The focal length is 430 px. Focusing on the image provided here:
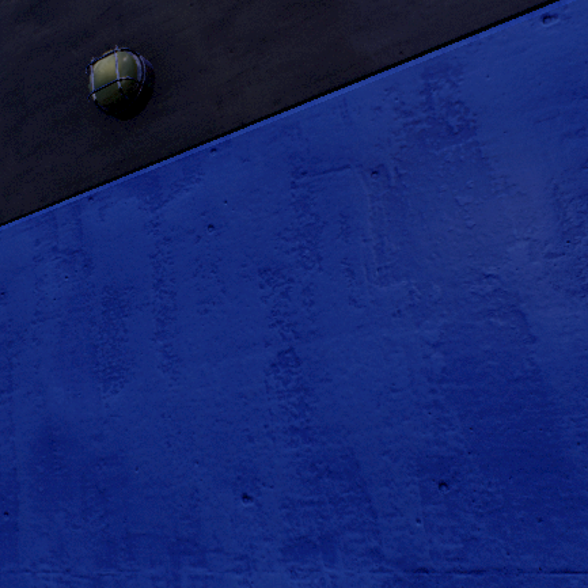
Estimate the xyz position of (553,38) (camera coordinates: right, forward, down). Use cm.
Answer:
(121, 186, -119)

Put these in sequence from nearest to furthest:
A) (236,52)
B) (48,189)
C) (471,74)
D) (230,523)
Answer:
(471,74) → (230,523) → (236,52) → (48,189)

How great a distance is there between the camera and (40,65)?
3.49 meters

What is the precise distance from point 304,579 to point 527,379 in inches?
57.1

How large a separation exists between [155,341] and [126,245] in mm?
682

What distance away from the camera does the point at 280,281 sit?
2411mm

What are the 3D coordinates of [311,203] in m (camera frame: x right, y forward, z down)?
(0.10, 2.36, -0.51)

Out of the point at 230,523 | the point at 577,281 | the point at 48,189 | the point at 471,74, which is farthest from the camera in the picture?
the point at 48,189

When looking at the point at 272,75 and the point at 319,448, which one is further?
the point at 272,75

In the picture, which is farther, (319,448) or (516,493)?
(319,448)

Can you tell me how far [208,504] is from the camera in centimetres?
252

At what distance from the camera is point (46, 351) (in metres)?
3.18

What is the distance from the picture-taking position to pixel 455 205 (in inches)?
79.4

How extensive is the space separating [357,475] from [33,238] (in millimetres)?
2844

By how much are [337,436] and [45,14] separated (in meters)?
3.95

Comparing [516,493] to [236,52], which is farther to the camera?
[236,52]

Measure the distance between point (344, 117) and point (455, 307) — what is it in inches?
46.4

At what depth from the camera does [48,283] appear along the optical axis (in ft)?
10.6

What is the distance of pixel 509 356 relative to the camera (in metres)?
1.88

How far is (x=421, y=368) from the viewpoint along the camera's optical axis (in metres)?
2.05

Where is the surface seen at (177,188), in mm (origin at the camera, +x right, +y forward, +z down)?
(-734, 2779, -684)

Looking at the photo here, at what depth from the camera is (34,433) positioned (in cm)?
317

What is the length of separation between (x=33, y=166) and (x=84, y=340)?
1.48 metres
